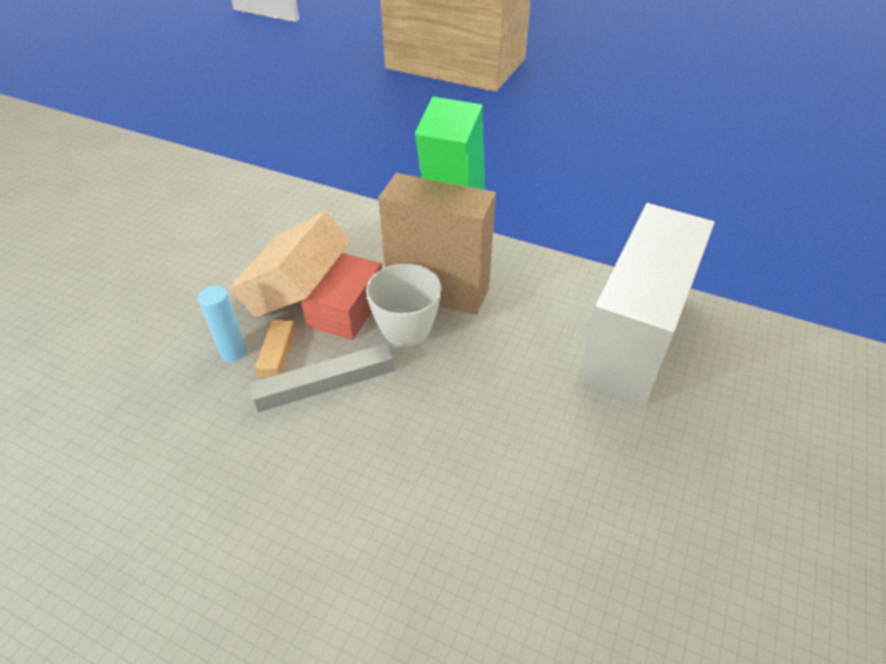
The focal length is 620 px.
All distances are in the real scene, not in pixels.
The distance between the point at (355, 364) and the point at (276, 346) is 79 millimeters.
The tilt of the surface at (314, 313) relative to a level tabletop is 90 deg.
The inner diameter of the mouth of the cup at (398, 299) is 65 millimeters.
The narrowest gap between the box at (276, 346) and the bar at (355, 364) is 10 millimeters.
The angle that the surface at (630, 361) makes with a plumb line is 0 deg.
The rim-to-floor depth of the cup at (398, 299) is 47 millimeters.
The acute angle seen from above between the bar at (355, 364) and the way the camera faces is 69 deg.
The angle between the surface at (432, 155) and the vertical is 14 deg.
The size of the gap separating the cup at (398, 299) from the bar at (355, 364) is 11 millimeters.
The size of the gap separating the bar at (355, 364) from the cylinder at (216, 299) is 47 millimeters.
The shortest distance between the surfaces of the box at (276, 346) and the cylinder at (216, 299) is 19 millimeters.
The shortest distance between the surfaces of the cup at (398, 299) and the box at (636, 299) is 135 millimeters.
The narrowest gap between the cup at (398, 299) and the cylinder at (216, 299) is 118 millimeters.
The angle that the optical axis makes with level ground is 47 deg.
